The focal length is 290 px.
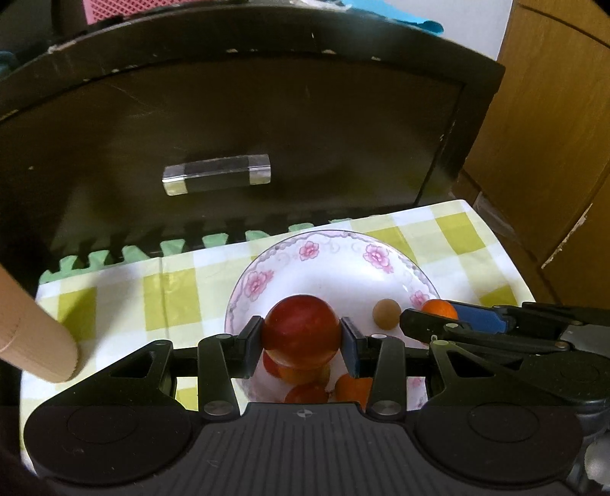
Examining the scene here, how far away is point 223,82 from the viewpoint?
0.17 m

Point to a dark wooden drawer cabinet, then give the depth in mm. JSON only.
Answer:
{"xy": [228, 126], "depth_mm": 201}

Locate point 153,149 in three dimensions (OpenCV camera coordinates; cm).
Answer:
(-12.1, -8.8, 19.6)

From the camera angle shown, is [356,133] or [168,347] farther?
[356,133]

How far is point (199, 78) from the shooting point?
0.16 m

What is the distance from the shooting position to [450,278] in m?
0.28

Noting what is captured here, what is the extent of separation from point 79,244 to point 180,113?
0.624 feet

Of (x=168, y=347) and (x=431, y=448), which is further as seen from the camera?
(x=168, y=347)

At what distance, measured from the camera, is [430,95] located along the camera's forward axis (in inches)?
8.27

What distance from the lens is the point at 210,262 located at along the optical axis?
268 millimetres

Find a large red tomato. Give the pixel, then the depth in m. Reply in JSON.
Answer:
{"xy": [300, 331], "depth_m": 0.129}

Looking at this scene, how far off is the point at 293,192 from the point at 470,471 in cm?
26.2

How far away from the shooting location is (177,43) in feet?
0.44

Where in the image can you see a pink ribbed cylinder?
[30, 336]

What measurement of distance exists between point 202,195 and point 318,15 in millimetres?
183

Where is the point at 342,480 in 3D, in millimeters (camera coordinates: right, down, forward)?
(7, 40, 39)

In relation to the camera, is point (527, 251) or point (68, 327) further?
point (527, 251)

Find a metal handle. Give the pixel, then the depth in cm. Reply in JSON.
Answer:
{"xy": [216, 179], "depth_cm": 21.7}

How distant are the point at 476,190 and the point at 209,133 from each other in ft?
2.75

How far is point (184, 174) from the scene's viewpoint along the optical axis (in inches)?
8.19

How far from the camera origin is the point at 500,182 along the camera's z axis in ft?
2.14

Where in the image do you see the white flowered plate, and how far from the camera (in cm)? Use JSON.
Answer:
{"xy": [324, 251], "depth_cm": 26.5}
